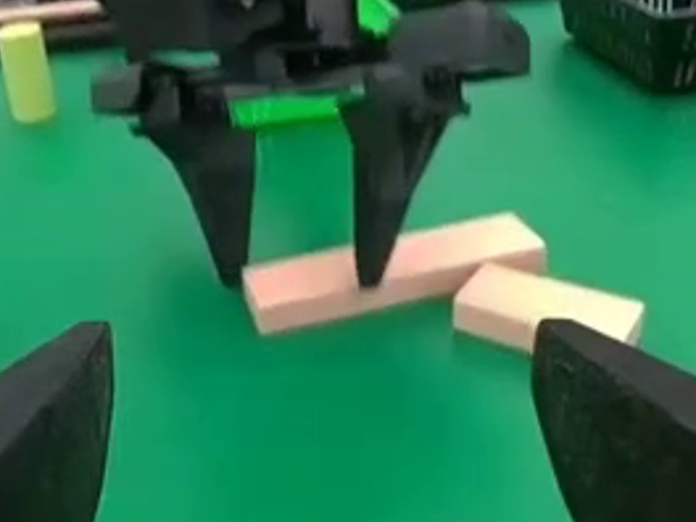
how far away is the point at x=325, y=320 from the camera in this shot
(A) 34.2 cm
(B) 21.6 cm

A

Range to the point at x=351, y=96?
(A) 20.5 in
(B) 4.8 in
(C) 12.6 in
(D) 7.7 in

C

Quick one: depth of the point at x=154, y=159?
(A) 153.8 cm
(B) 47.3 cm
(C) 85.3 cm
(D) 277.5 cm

B

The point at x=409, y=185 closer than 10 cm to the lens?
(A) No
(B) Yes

A

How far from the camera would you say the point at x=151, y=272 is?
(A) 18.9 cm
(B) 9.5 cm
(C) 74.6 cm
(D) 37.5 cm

D

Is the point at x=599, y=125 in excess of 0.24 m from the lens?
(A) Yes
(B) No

A

